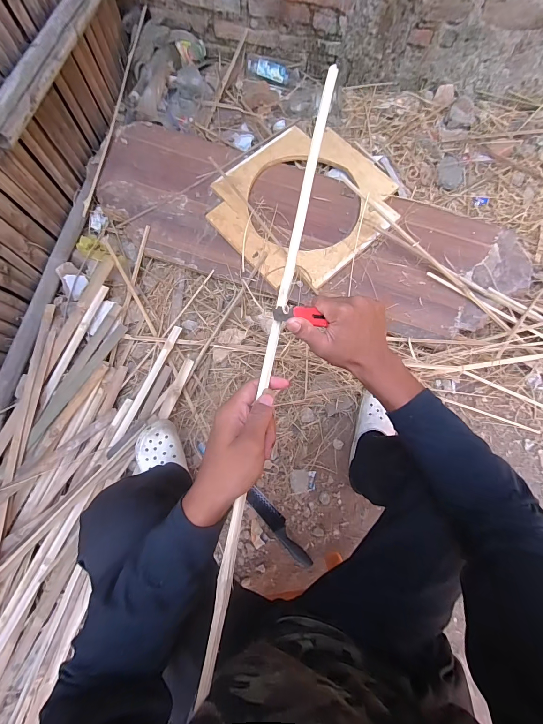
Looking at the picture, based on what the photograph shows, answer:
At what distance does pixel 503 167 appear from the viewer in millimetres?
1006

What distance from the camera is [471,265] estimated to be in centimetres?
88.7

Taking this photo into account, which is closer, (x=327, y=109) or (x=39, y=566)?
(x=327, y=109)

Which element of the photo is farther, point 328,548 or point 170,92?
point 170,92

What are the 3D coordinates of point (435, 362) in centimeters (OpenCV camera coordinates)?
(43.0, 0.0, 83.7)

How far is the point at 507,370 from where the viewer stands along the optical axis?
889 millimetres

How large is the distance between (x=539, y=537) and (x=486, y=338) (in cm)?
67.6

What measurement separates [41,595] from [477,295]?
4.149 feet

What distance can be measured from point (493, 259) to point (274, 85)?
92.5 centimetres

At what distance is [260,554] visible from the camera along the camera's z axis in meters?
0.781

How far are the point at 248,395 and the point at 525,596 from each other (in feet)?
0.931

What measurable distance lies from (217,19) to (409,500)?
146.8 cm

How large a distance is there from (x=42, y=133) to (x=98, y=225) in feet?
0.785

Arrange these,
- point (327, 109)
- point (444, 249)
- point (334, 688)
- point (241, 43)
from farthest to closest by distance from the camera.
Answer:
1. point (241, 43)
2. point (444, 249)
3. point (327, 109)
4. point (334, 688)

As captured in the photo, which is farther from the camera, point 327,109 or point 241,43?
point 241,43

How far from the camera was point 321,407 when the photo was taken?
856 millimetres

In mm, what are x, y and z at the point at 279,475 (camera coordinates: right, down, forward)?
(19, 289, 816)

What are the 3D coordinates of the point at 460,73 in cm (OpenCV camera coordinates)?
(61.5, -93.8, 102.1)

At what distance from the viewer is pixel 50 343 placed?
0.806 meters

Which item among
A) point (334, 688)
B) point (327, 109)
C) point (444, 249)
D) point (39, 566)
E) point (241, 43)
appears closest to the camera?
point (334, 688)

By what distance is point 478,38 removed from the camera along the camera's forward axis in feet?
3.084

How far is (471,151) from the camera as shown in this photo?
101.7 cm

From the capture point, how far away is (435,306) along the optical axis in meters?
0.865
